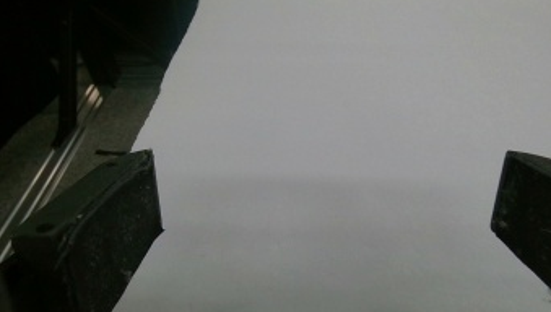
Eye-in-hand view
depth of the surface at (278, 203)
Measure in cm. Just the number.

15.8

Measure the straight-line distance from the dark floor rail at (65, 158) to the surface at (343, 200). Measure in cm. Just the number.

125.0

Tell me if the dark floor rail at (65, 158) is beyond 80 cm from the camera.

yes

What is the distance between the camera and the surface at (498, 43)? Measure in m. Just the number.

0.247

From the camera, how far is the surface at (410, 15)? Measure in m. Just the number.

0.275

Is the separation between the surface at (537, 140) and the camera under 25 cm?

yes

